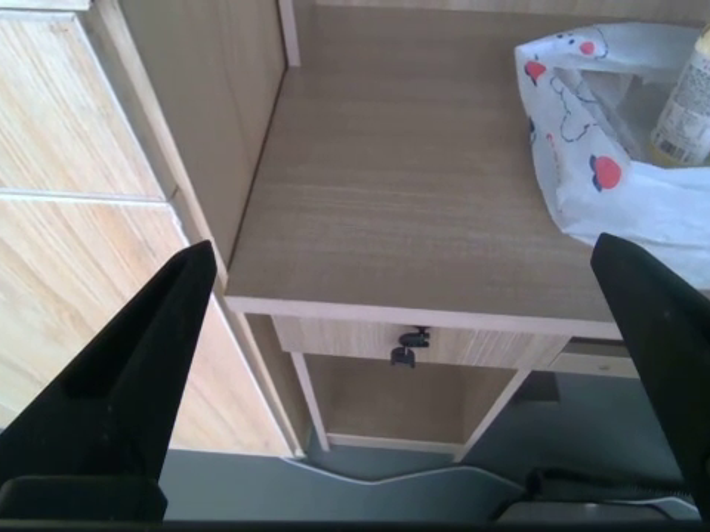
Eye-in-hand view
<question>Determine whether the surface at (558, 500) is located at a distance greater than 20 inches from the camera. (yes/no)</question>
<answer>Yes.</answer>
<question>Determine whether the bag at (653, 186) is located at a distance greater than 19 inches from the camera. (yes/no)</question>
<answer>No.</answer>
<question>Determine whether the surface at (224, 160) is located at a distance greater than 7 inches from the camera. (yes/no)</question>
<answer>Yes.</answer>
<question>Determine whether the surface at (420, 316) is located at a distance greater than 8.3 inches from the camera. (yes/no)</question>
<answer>Yes.</answer>
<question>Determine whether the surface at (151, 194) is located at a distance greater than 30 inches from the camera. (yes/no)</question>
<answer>No.</answer>
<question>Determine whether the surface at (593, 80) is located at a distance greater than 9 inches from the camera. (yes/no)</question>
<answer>Yes.</answer>
